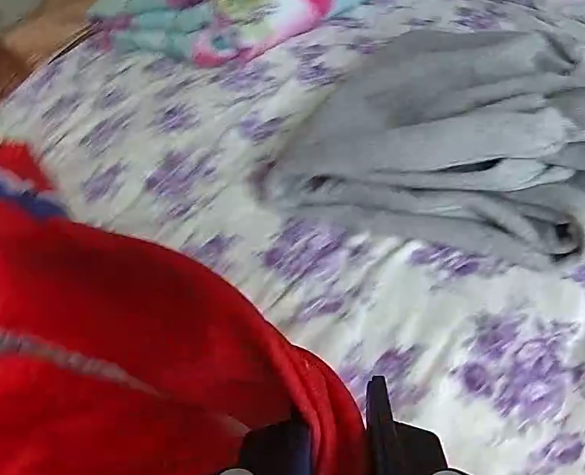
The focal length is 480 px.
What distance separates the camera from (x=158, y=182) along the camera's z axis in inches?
16.35

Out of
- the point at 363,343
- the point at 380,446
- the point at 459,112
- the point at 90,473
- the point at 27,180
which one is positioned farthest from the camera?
the point at 27,180

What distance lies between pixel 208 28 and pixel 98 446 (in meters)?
0.484

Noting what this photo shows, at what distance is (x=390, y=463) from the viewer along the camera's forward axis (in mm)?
80

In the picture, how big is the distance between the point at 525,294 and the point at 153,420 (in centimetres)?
22.0

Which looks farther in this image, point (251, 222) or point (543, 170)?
point (251, 222)

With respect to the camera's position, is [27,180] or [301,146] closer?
[301,146]

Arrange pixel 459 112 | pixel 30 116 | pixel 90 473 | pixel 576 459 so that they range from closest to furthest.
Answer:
pixel 576 459, pixel 90 473, pixel 459 112, pixel 30 116

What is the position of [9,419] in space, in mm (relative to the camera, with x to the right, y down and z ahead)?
(-176, 106, 238)

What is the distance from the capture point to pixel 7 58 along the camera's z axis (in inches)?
28.12

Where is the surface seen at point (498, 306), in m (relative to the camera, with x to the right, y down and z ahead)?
(0.118, 0.039, 0.254)

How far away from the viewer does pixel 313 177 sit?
1.123 feet

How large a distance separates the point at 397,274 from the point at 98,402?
192mm

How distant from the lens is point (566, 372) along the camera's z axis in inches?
8.58

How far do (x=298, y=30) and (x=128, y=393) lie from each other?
0.481 m

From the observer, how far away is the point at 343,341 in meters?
0.262

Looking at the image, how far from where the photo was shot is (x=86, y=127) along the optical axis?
0.528m

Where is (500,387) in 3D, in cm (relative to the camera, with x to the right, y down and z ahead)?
(10.7, 7.7, 22.1)

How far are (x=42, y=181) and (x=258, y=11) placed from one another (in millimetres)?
305

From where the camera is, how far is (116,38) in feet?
2.297

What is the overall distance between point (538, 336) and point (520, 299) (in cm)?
2.6

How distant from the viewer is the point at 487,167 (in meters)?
0.278

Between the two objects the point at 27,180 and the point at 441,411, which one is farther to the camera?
the point at 27,180
